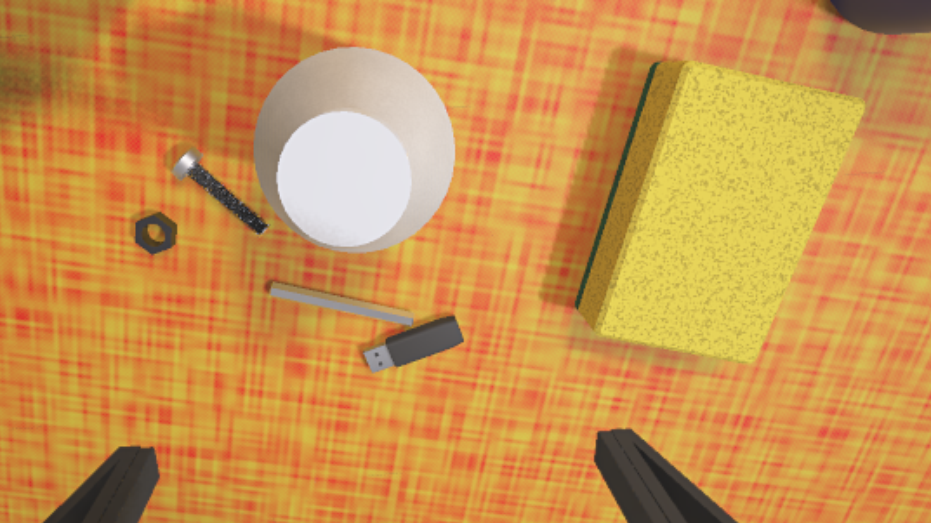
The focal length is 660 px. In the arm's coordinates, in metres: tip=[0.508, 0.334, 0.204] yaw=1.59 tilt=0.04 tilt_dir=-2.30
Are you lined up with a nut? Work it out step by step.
Nut: at (145, 237)
Where the gripper would land: (385, 203)
Offset right in the picture: about -0.109 m
Offset up in the picture: about -0.012 m
Picture right, in the arm's axes = (cos(yaw), sin(yaw)) = (cos(1.59), sin(1.59)) = (-0.019, 1.000)
Picture up, in the arm's axes = (-sin(yaw), cos(yaw)) = (-1.000, -0.019)
Move = offset right * picture right + offset up * picture up = -0.109 * (-0.019, 1.000) + (-0.012) * (-1.000, -0.019) = (0.014, -0.109) m
Target = tip + move = (0.508, 0.334) + (0.014, -0.109) = (0.522, 0.225) m
Length of the move = sqrt(0.014^2 + (-0.109)^2) = 0.110 m
Lined up (within 0.02 m)? 0.110 >= 0.02, so no
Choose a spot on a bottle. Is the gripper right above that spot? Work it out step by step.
Bottle: at (353, 152)
Where the gripper would land: (385, 203)
Offset right in the picture: about -0.005 m
Offset up in the picture: about 0.041 m
Picture right, in the arm's axes = (cos(yaw), sin(yaw)) = (cos(1.59), sin(1.59)) = (-0.019, 1.000)
Picture up, in the arm's axes = (-sin(yaw), cos(yaw)) = (-1.000, -0.019)
Move = offset right * picture right + offset up * picture up = -0.005 * (-0.019, 1.000) + 0.041 * (-1.000, -0.019) = (-0.041, -0.006) m
Target = tip + move = (0.508, 0.334) + (-0.041, -0.006) = (0.467, 0.328) m
Length of the move = sqrt((-0.041)^2 + (-0.006)^2) = 0.041 m
Lined up (within 0.02 m)? 0.041 >= 0.02, so no
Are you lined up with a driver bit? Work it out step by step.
Driver bit: at (341, 304)
Where the gripper would land: (385, 203)
Offset right in the picture: about -0.022 m
Offset up in the picture: about -0.046 m
Picture right, in the arm's axes = (cos(yaw), sin(yaw)) = (cos(1.59), sin(1.59)) = (-0.019, 1.000)
Picture up, in the arm's axes = (-sin(yaw), cos(yaw)) = (-1.000, -0.019)
Move = offset right * picture right + offset up * picture up = -0.022 * (-0.019, 1.000) + (-0.046) * (-1.000, -0.019) = (0.046, -0.021) m
Target = tip + move = (0.508, 0.334) + (0.046, -0.021) = (0.554, 0.313) m
Length of the move = sqrt(0.046^2 + (-0.021)^2) = 0.051 m
Lined up (within 0.02 m)? 0.051 >= 0.02, so no
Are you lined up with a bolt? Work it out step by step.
Bolt: at (216, 188)
Where the gripper would land: (385, 203)
Offset right in the picture: about -0.073 m
Offset up in the picture: about 0.010 m
Picture right, in the arm's axes = (cos(yaw), sin(yaw)) = (cos(1.59), sin(1.59)) = (-0.019, 1.000)
Picture up, in the arm's axes = (-sin(yaw), cos(yaw)) = (-1.000, -0.019)
Move = offset right * picture right + offset up * picture up = -0.073 * (-0.019, 1.000) + 0.010 * (-1.000, -0.019) = (-0.009, -0.073) m
Target = tip + move = (0.508, 0.334) + (-0.009, -0.073) = (0.499, 0.261) m
Length of the move = sqrt((-0.009)^2 + (-0.073)^2) = 0.074 m
Lined up (within 0.02 m)? 0.074 >= 0.02, so no
